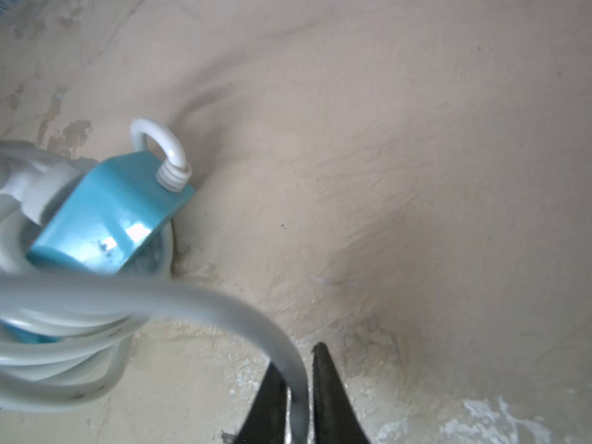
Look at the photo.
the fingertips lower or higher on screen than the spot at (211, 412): higher
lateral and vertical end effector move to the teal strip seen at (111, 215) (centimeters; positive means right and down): [-8, -4]
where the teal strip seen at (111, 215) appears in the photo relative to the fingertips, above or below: above
